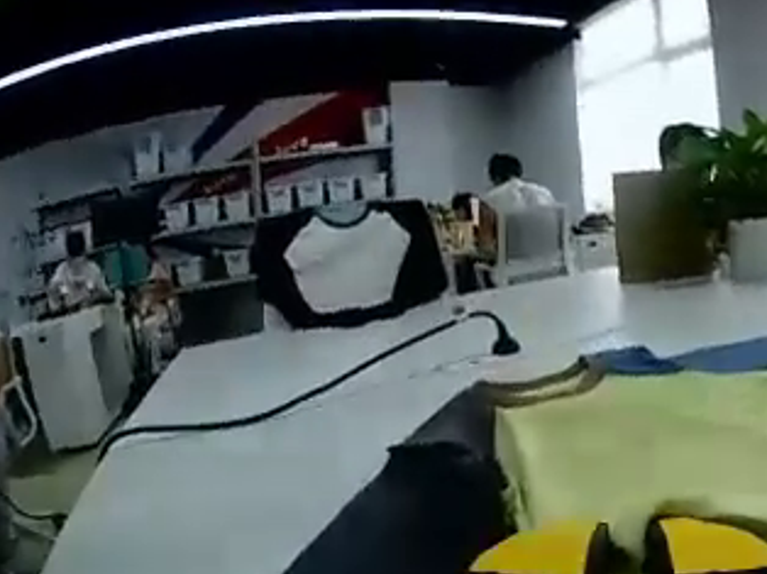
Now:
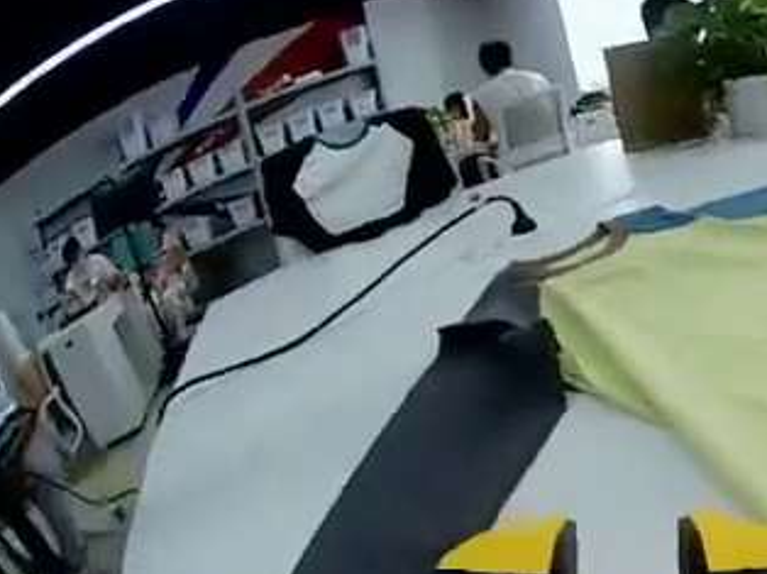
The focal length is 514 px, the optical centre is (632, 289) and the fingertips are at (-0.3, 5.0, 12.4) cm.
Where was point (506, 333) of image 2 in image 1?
[459, 458]
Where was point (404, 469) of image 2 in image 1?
out of view
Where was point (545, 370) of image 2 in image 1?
[489, 505]
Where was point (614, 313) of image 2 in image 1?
[569, 459]
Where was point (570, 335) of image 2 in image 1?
[518, 474]
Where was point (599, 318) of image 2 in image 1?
[552, 461]
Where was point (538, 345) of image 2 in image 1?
[486, 478]
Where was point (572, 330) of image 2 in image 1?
[522, 469]
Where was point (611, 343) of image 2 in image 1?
[566, 495]
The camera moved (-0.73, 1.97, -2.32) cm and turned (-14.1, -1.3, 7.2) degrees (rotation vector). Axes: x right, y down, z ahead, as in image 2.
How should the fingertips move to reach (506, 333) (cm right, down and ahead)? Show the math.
Match in image 1: (459, 458)
Lens distortion: too large to triangulate
Estimated depth ≈ 37.5 cm
Right of the camera ≈ -9.4 cm
Down from the camera ≈ 3.3 cm
From the fingertips = (right, down, depth) − fingertips = (-9.4, 3.3, 37.5) − (-0.3, 5.0, 12.4) = (-9.1, -1.7, 25.1) cm
Between the fingers? no
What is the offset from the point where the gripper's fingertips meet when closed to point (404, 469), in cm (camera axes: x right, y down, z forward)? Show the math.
Match in image 1: out of view, so can't triangulate
Estimated depth ≈ 26.3 cm
Right of the camera ≈ -13.2 cm
Down from the camera ≈ 10.4 cm
From the fingertips = (right, down, depth) − fingertips = (-13.2, 10.4, 26.3) − (-0.3, 5.0, 12.4) = (-12.9, 5.4, 13.9) cm
Between the fingers? no
